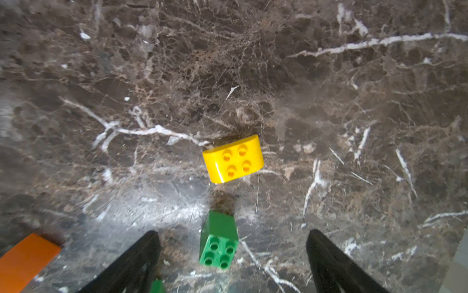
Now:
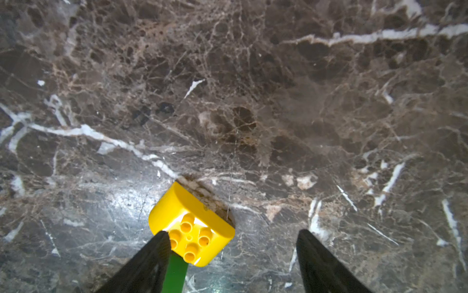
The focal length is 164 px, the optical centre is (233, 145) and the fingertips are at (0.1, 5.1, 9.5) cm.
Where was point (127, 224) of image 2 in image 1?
[188, 195]
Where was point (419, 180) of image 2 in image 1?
[380, 137]
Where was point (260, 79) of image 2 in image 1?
[275, 82]
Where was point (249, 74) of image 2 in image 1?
[267, 79]
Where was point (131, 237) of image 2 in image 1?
[192, 205]
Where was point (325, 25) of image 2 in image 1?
[312, 44]
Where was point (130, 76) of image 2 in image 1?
[189, 88]
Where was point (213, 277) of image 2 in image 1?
[251, 227]
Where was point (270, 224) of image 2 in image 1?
[288, 181]
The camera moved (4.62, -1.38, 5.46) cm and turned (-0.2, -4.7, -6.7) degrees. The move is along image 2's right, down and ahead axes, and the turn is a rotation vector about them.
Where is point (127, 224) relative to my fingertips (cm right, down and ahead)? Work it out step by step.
Same point in image 1: (188, 195)
Lens distortion: small
Without the rotation = (188, 195) rotated by (0.2, 4.7, 6.7) degrees = (197, 189)
Shift in x = 197 - 127 = 70 px
Pixels from centre = 197 - 233 = -36 px
Depth = (focal length · move right - pixels from centre · move ahead) / shift = (164 · 4.62 - (-36) · 5.46) / 70 = (757.68 - (-196.56)) / 70 = 954.24 / 70 = 13.6 cm
Right of the camera ≈ -8.8 cm
Down from the camera ≈ 6.0 cm
From the fingertips = (right, down, depth) - fingertips = (-8.8, 6.0, 13.6) - (0.1, 5.1, 9.5) = (-8.9, 0.9, 4.1) cm
Would closing now pinch that exact spot? no
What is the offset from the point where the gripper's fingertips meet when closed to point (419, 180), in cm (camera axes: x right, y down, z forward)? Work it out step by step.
Same point in image 1: (380, 137)
Lens distortion: small, but non-square pixels can throw off triangulation
Depth ≈ 13.6 cm
Right of the camera ≈ 15.5 cm
Down from the camera ≈ 2.7 cm
From the fingertips = (right, down, depth) - fingertips = (15.5, 2.7, 13.6) - (0.1, 5.1, 9.5) = (15.4, -2.4, 4.1) cm
Would closing now pinch that exact spot? no
